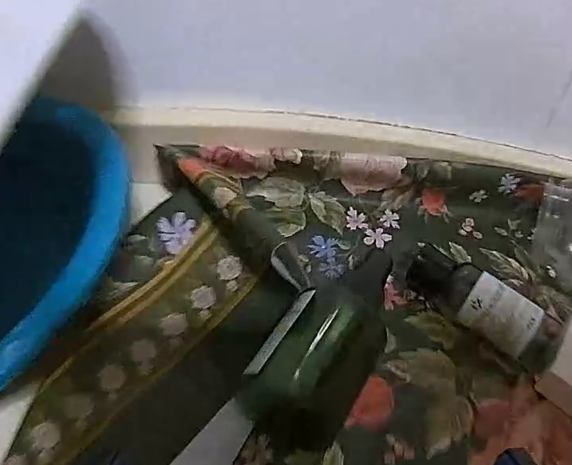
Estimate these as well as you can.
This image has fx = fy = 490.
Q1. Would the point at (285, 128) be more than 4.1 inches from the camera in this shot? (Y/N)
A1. Y

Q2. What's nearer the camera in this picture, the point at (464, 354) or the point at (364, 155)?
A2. the point at (464, 354)

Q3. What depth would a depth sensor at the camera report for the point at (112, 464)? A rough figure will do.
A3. approximately 4 inches

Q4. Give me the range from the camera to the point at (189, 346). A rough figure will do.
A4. approximately 8 inches

